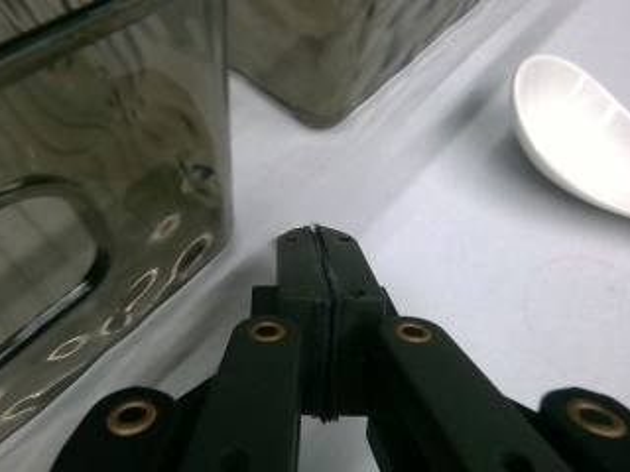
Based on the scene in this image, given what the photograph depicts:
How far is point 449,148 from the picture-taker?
0.471 feet

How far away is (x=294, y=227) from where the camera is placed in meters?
0.124

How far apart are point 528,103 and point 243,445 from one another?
12.3cm

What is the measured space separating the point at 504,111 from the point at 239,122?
9.2 centimetres

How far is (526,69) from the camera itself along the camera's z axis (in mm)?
130

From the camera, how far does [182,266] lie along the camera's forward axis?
0.103 meters

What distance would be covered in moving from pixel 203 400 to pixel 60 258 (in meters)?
0.032

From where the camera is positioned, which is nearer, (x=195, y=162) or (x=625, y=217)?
(x=195, y=162)

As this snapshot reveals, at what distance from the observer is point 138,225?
0.076 m

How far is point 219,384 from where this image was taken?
57 millimetres

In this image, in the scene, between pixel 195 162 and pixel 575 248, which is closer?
pixel 195 162

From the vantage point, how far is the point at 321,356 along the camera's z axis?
76 millimetres

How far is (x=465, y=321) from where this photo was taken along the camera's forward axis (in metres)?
0.116

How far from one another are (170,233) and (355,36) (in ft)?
0.235

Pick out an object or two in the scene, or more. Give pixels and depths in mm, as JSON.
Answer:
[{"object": "bin", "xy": [36, 197], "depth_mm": 53}]

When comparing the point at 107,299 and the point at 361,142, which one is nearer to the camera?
the point at 107,299

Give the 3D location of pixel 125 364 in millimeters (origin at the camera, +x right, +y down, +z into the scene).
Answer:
(-47, 32, 100)

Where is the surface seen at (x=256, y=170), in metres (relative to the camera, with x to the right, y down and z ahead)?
(-0.018, -0.020, 0.132)
